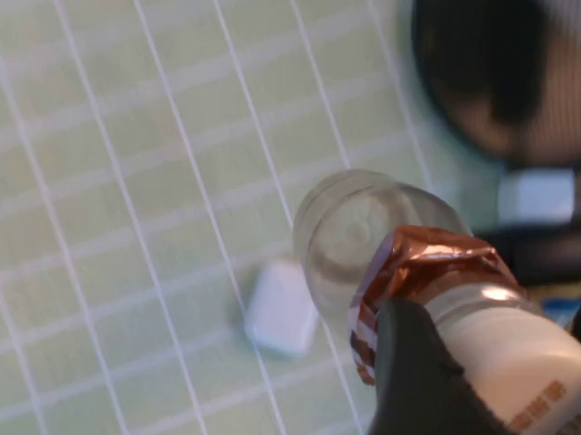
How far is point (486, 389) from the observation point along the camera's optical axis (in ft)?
0.345

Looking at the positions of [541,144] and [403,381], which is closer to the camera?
[403,381]

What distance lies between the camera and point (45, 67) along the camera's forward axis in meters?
0.397

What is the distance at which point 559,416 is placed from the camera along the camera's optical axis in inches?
4.22

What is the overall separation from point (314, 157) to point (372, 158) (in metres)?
0.040

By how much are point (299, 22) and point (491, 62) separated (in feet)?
0.441

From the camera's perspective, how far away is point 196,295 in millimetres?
387

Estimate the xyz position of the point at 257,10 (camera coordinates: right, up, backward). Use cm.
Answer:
(-2.4, 14.7, -40.0)

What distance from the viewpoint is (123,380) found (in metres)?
0.381

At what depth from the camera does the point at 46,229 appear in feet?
1.278

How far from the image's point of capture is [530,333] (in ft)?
0.357

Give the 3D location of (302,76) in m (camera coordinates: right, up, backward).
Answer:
(0.008, 0.100, -0.398)

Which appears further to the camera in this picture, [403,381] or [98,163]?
[98,163]

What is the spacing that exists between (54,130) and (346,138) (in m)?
0.205

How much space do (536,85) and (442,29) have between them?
73 millimetres

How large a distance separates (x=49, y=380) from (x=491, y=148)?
340mm

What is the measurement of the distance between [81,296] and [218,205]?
0.372 ft

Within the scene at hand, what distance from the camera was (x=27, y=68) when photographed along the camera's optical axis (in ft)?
1.301

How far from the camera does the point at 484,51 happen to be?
38.5 cm

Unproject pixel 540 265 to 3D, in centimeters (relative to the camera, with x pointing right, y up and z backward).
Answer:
(16.2, -3.1, -36.7)
